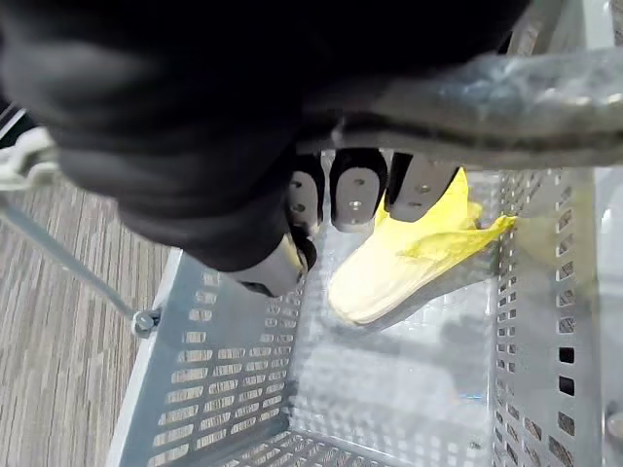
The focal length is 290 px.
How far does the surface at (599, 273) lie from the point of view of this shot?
10.3 cm
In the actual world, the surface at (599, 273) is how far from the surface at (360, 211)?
8.7 cm
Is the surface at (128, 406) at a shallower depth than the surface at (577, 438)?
No
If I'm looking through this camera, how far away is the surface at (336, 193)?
9.7 cm
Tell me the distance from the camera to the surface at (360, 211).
10.6 cm
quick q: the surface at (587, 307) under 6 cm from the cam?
No
